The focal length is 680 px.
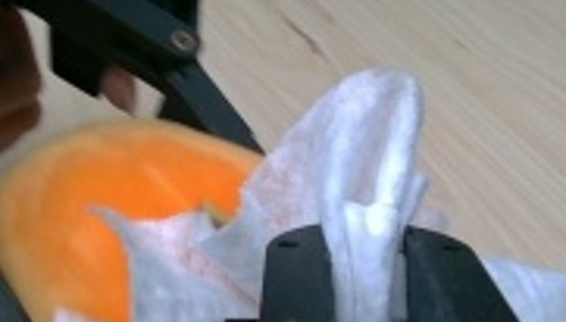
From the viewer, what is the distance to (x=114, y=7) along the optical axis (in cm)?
17.7

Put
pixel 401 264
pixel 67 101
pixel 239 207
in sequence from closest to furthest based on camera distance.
pixel 401 264
pixel 239 207
pixel 67 101

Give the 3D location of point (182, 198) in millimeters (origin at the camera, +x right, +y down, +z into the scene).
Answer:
(-20, 8, 136)

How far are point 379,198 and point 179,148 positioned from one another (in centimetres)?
5.4

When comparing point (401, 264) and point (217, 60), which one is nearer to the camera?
point (401, 264)

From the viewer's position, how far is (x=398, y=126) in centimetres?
13.2

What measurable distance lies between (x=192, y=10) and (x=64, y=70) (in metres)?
0.048

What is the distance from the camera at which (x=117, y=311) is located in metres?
0.110

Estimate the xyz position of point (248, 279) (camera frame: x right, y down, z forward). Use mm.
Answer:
(-6, 20, 115)

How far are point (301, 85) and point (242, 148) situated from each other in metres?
0.212

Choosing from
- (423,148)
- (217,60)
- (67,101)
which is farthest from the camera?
(217,60)

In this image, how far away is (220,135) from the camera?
0.564 ft

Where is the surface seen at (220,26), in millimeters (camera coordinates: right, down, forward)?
(-37, -80, 422)

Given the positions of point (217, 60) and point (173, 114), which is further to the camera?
point (217, 60)

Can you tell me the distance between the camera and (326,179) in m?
0.118

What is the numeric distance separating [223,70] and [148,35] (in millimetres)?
207

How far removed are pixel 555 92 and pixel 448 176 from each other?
10.2 centimetres

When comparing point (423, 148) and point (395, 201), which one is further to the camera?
point (423, 148)

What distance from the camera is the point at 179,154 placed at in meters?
0.149

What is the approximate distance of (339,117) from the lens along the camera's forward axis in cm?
13.2

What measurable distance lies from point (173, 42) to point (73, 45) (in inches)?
1.61

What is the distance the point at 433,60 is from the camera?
0.393 m

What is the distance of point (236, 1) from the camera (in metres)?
0.447
